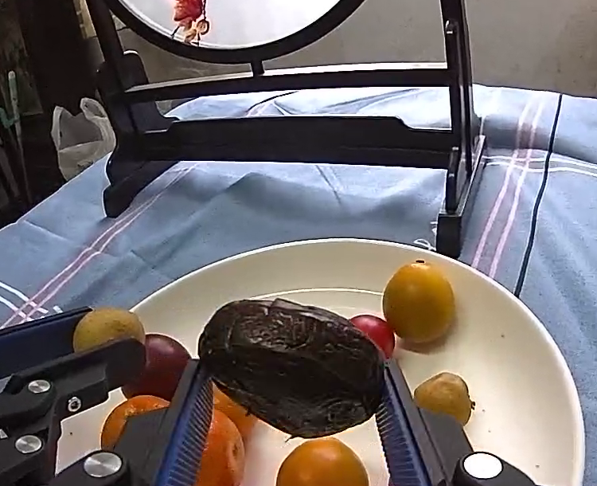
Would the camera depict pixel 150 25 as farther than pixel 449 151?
Yes

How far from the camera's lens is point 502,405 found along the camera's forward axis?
20.8cm

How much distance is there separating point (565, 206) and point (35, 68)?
1585mm

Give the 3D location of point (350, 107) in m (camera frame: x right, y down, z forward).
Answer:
(0.061, -0.158, 0.553)

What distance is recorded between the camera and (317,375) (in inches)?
4.25

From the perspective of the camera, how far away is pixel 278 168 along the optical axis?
47.4 cm

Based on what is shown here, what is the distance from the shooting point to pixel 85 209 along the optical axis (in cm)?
49.8

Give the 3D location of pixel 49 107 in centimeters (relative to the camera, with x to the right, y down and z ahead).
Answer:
(-82.3, -45.2, 143.3)

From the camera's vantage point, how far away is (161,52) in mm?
1349

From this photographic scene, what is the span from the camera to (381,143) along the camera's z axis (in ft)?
1.269

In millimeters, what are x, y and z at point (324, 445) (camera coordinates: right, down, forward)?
(10, 80, 183)

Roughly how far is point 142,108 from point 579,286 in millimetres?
450

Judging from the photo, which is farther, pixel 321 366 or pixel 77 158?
pixel 77 158

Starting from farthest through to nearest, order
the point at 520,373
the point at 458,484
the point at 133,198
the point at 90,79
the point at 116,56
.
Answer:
1. the point at 90,79
2. the point at 133,198
3. the point at 116,56
4. the point at 520,373
5. the point at 458,484

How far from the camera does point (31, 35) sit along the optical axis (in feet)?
4.284

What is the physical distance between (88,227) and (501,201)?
1.277ft

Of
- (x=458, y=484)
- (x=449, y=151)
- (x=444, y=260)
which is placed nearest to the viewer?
(x=458, y=484)

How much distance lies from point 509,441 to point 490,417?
1.7 cm

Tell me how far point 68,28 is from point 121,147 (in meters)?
1.217

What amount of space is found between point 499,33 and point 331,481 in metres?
0.986

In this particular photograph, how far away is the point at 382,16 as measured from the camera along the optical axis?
998mm

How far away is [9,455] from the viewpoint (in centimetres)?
9.7

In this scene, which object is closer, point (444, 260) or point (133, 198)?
point (444, 260)
